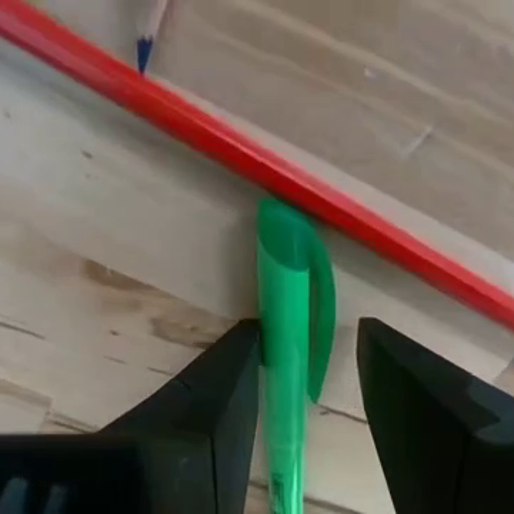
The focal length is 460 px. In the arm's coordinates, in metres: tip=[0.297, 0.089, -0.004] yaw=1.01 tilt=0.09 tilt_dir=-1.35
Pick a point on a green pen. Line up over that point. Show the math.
Green pen: pixel (290, 343)
Spot straight below the gripper: (314, 331)
Offset right in the picture ≈ -0.006 m
Offset up in the picture ≈ -0.002 m
Picture right, in the arm's axes = (cos(yaw), sin(yaw)) = (cos(1.01), sin(1.01)) = (0.532, 0.847)
Picture up, in the arm's axes = (-sin(yaw), cos(yaw)) = (-0.847, 0.532)
Move = offset right × picture right + offset up × picture up = -0.006 × (0.532, 0.847) + (-0.002) × (-0.847, 0.532) = (-0.001, -0.006) m
Goal = tip + move = (0.297, 0.089) + (-0.001, -0.006) = (0.296, 0.083) m
Length of the move = √((-0.001)² + (-0.006)²) = 0.006 m
Already lined up (within 0.02 m)? 0.006 < 0.02, so yes
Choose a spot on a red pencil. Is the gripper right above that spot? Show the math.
Red pencil: pixel (276, 177)
Spot straight below the gripper: (314, 331)
Offset right in the picture ≈ -0.010 m
Offset up in the picture ≈ 0.036 m
Picture right, in the arm's axes = (cos(yaw), sin(yaw)) = (cos(1.01), sin(1.01)) = (0.532, 0.847)
Picture up, in the arm's axes = (-sin(yaw), cos(yaw)) = (-0.847, 0.532)
Move = offset right × picture right + offset up × picture up = -0.010 × (0.532, 0.847) + 0.036 × (-0.847, 0.532) = (-0.036, 0.011) m
Goal = tip + move = (0.297, 0.089) + (-0.036, 0.011) = (0.261, 0.100) m
Length of the move = √((-0.036)² + 0.011²) = 0.038 m
Lined up (within 0.02 m)? 0.038 ≥ 0.02, so no
